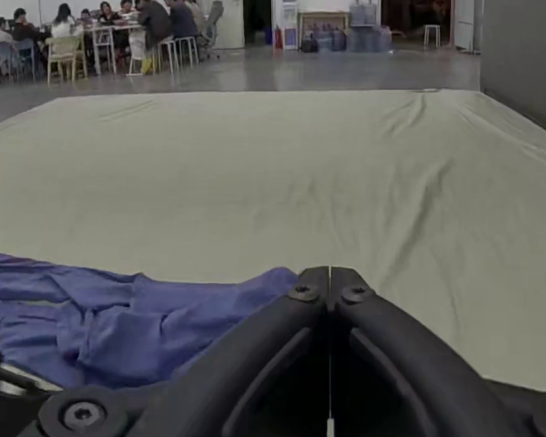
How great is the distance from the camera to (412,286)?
44.1 centimetres

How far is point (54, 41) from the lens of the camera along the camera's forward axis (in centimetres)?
430.0

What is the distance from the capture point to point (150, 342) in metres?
0.39

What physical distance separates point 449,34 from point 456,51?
864 millimetres

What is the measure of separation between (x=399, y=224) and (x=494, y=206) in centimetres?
18.7

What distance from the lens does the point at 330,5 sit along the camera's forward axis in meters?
5.95

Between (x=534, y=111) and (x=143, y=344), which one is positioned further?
(x=534, y=111)

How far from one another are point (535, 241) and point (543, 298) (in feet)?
0.43

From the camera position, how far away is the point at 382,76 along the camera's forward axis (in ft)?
13.25

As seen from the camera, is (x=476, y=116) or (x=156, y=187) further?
(x=476, y=116)

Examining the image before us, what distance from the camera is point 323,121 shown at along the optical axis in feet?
3.33

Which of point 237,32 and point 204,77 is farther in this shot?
point 237,32

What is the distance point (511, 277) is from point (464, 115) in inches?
29.36

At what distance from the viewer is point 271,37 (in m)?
6.66

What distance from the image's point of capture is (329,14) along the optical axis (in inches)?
223.72

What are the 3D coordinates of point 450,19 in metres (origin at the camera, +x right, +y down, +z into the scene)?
(3.673, -3.984, 5.891)

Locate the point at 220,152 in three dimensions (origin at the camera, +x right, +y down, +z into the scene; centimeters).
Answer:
(-12.9, -15.8, 86.3)

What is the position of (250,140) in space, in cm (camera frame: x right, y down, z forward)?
(-6.1, -20.1, 91.5)

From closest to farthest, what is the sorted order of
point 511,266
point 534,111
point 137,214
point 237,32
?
point 511,266, point 137,214, point 534,111, point 237,32

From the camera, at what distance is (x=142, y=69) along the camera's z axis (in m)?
4.58

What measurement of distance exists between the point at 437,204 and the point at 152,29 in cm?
486.3

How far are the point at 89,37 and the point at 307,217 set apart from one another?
19.324ft

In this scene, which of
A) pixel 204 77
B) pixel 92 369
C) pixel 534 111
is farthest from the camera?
pixel 204 77
